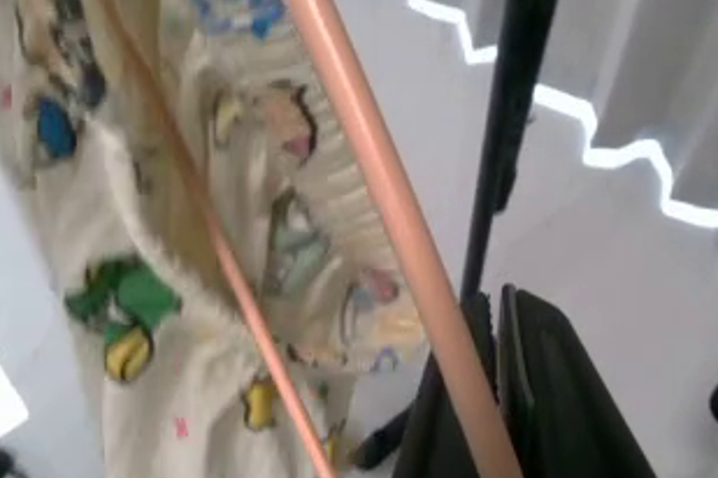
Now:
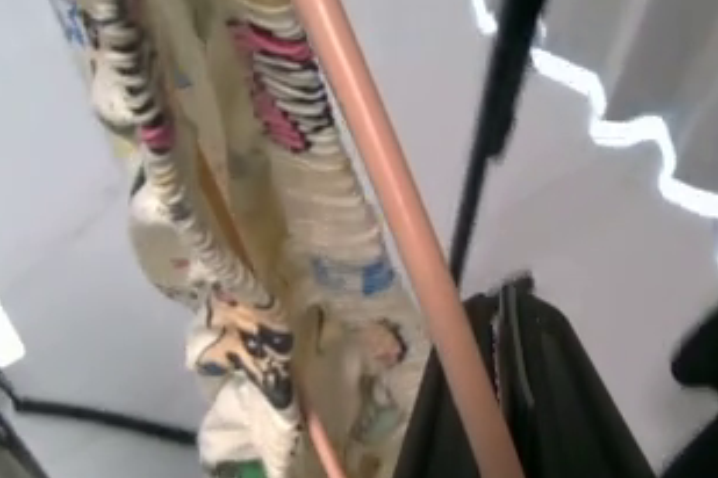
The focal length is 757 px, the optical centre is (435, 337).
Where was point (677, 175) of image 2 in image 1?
[677, 195]
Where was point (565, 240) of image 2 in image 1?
[572, 268]
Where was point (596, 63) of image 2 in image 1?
[586, 90]
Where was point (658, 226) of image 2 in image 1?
[661, 247]
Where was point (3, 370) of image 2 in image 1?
[16, 455]
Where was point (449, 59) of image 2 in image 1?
[438, 95]
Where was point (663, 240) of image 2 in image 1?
[670, 260]
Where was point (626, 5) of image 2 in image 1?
[611, 30]
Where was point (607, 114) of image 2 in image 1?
[600, 139]
